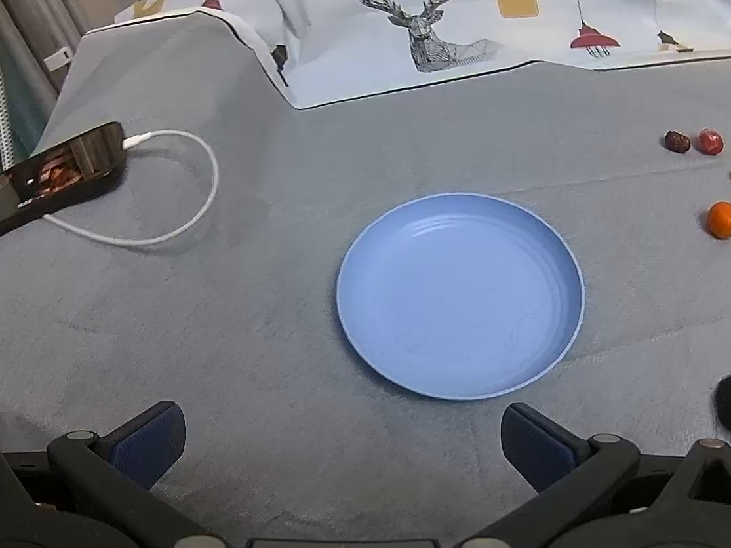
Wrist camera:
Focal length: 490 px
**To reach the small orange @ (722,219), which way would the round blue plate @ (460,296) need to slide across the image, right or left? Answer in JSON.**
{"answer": "right"}

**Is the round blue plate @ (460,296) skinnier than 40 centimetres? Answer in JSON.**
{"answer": true}

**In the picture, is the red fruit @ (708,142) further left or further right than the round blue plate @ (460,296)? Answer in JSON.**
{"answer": "right"}

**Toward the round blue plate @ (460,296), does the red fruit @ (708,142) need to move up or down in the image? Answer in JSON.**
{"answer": "down"}

